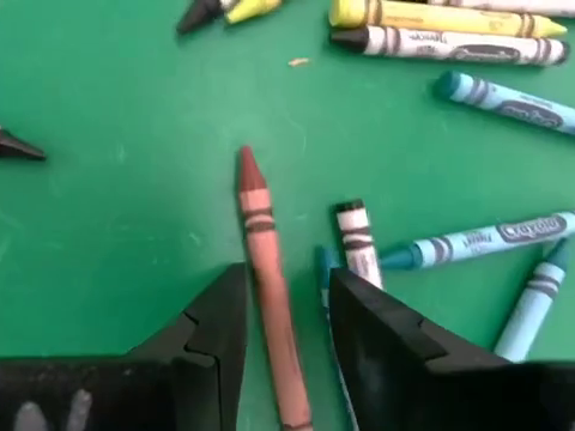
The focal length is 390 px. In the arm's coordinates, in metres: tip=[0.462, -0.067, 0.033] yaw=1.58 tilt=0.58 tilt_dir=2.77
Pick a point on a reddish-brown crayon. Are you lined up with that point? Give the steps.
Reddish-brown crayon: at (264, 256)
Where the gripper would land: (292, 282)
Offset right in the picture ≈ -0.010 m
Offset up in the picture ≈ 0.007 m
Picture right, in the arm's axes = (cos(yaw), sin(yaw)) = (cos(1.58), sin(1.58)) = (-0.009, 1.000)
Picture up, in the arm's axes = (-sin(yaw), cos(yaw)) = (-1.000, -0.009)
Move = offset right * picture right + offset up * picture up = -0.010 * (-0.009, 1.000) + 0.007 * (-1.000, -0.009) = (-0.007, -0.010) m
Goal = tip + move = (0.462, -0.067) + (-0.007, -0.010) = (0.455, -0.077) m
Length of the move = sqrt((-0.007)^2 + (-0.010)^2) = 0.012 m
Lined up (within 0.02 m)? 0.012 < 0.02, so yes
